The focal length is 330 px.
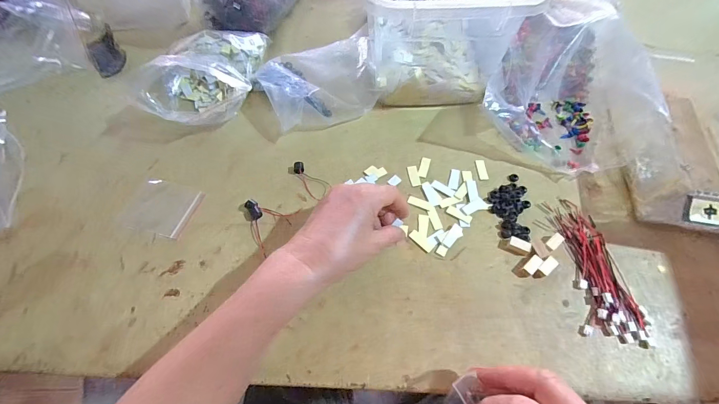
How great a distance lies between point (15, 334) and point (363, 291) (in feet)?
1.06

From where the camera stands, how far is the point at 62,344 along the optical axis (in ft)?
0.98

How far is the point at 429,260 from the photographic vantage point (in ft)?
1.11

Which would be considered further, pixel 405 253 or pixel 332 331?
pixel 405 253

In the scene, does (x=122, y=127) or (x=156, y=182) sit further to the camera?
(x=122, y=127)

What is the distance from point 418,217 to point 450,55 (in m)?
0.26

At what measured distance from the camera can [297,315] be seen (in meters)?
0.31

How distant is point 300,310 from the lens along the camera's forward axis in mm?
312

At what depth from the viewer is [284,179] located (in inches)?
15.22

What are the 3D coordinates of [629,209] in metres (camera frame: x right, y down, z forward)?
(0.303, 0.009, 0.368)

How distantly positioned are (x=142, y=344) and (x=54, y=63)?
18.12 inches

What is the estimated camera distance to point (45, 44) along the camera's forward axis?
49.6 cm

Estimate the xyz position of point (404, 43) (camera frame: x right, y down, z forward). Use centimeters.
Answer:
(6.5, -22.9, 47.5)

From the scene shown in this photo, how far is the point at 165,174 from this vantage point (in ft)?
1.31

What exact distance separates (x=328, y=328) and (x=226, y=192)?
19.4 centimetres

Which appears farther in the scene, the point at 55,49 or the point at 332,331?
the point at 55,49

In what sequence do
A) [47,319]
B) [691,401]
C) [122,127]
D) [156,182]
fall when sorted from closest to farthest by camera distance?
1. [691,401]
2. [47,319]
3. [156,182]
4. [122,127]

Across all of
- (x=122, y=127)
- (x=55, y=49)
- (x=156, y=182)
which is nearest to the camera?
(x=156, y=182)

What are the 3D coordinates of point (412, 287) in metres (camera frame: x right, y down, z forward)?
(0.052, 0.085, 0.326)

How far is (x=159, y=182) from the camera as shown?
0.39m

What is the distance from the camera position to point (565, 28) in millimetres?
373

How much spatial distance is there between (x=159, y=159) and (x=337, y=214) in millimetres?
277

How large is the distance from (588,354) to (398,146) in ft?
0.94
